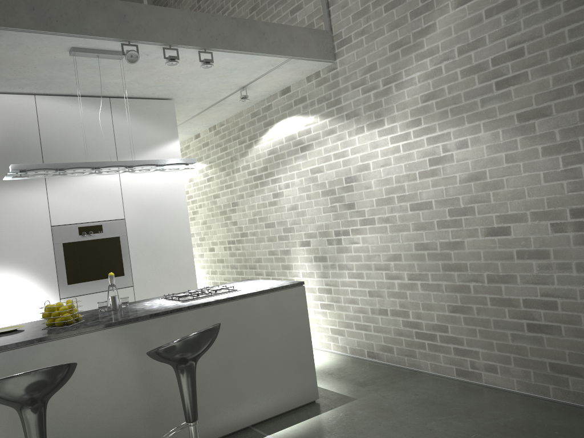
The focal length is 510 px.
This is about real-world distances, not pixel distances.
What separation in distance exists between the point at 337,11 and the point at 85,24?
2387 mm

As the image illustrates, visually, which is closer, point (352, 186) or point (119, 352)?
point (119, 352)

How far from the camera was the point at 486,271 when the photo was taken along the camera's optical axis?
386 cm

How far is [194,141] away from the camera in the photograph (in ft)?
25.8

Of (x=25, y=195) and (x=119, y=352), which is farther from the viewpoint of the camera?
(x=25, y=195)

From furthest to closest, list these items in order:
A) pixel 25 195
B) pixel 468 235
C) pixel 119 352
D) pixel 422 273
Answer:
pixel 25 195
pixel 422 273
pixel 468 235
pixel 119 352

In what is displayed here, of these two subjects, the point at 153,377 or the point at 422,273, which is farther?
the point at 422,273

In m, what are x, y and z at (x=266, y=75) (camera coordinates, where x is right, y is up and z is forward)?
(-0.27, 1.48, 5.21)

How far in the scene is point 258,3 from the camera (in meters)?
6.03

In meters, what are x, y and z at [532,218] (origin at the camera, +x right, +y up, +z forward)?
(1.68, 0.00, 3.52)

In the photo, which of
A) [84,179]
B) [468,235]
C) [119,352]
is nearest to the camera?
[119,352]

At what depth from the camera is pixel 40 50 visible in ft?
12.6

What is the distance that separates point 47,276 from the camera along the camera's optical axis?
15.6ft

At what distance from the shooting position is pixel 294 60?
190 inches

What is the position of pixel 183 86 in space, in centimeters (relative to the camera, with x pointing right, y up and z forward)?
(-112, 137, 522)

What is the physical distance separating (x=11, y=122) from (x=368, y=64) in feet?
11.0

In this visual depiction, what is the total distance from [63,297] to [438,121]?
377 cm

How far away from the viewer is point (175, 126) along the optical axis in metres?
5.61

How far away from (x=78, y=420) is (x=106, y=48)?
2.71 m

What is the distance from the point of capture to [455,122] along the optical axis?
3958 millimetres

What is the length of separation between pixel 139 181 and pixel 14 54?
1788 mm

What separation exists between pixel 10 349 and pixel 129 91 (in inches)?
120

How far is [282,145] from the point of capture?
5.92m
